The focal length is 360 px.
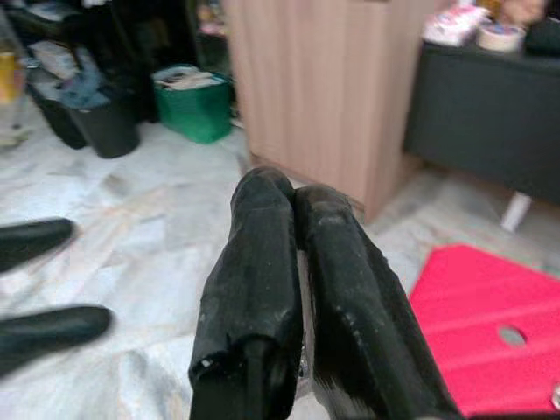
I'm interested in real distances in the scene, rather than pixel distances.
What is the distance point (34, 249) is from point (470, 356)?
47.6 centimetres

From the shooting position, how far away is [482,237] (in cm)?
115.3

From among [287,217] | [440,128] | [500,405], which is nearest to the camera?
[287,217]

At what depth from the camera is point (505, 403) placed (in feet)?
1.31

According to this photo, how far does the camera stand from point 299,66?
1.03m

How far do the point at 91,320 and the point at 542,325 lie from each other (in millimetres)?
536

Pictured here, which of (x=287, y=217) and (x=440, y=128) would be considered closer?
(x=287, y=217)

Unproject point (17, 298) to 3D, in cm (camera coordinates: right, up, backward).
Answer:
(-83.6, -29.4, -113.5)

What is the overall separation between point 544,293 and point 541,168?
55.0cm

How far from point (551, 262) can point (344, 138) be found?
2.383 feet

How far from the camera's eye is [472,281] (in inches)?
20.63

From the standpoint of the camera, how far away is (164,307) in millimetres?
1052

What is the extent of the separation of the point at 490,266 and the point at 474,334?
13.2 cm

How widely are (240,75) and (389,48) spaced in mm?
566

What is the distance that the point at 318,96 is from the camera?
1049mm

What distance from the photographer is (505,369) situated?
425 mm

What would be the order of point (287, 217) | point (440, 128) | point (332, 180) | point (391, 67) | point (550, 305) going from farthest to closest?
point (332, 180)
point (440, 128)
point (391, 67)
point (550, 305)
point (287, 217)

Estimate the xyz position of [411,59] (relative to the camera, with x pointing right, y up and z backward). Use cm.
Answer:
(36.1, 39.8, -94.4)

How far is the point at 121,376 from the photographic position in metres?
0.91

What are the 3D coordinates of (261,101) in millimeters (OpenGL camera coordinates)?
(-58, 369, -1240)

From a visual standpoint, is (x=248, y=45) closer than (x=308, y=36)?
No

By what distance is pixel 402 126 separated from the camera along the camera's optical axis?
1083 millimetres

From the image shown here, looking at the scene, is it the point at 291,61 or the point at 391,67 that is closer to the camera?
the point at 391,67
